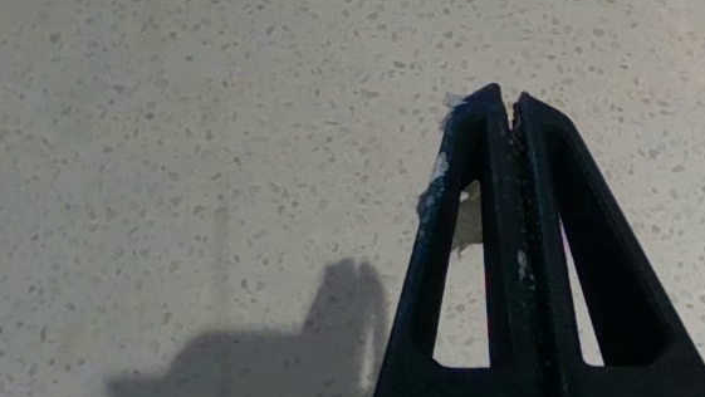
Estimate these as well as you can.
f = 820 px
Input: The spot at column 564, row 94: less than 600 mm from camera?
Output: yes
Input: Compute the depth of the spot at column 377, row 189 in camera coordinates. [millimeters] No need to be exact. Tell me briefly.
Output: 302 mm.
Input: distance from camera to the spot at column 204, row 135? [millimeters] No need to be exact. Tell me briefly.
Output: It's 316 mm away.
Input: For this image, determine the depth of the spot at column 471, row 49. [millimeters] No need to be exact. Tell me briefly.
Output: It's roughly 317 mm from the lens.
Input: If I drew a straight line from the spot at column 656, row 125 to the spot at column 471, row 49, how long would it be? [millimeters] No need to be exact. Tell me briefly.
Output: Roughly 77 mm.
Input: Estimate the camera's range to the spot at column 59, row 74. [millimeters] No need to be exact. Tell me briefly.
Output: The spot at column 59, row 74 sits about 330 mm away.
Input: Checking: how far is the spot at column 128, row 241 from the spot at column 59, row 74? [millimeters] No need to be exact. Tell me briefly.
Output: They're about 77 mm apart.
